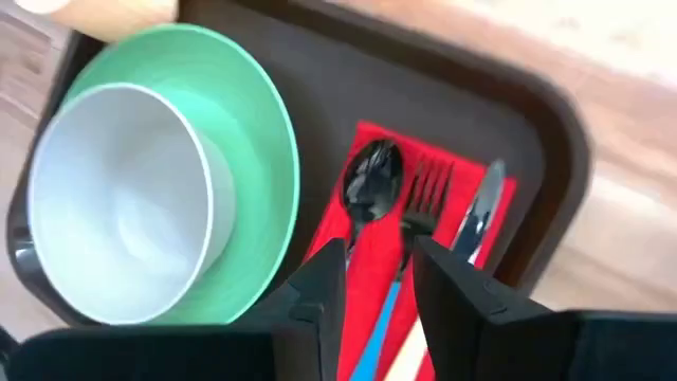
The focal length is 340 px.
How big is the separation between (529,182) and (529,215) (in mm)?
22

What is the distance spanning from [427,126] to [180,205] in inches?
8.55

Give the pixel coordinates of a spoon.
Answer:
(372, 181)

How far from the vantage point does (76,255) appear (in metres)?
0.27

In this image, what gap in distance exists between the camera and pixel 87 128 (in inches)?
10.18

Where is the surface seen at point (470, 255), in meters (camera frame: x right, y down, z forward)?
(0.084, 0.043, 0.229)

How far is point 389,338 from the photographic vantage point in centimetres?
24.2

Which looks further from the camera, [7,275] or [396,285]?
[7,275]

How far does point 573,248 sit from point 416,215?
0.10 meters

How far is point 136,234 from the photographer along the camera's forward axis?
0.30 m

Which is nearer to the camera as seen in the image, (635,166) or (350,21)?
(635,166)

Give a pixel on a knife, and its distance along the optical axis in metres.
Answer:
(481, 206), 0.227 metres

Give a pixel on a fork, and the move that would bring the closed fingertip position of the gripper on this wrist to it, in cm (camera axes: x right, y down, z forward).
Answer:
[424, 196], offset (4.5, -1.5, 12.9)

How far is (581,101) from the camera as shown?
0.721ft

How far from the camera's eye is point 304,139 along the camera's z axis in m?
0.28

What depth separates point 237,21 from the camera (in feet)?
0.96

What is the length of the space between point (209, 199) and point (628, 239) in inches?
10.27

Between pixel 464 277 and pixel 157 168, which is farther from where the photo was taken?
pixel 157 168

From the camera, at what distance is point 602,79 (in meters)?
0.22

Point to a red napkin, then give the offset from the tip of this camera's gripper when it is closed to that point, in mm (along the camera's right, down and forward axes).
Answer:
[364,143], offset (4, -54, 146)

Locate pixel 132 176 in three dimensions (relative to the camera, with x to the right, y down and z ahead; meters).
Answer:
(-0.185, -0.013, 0.297)
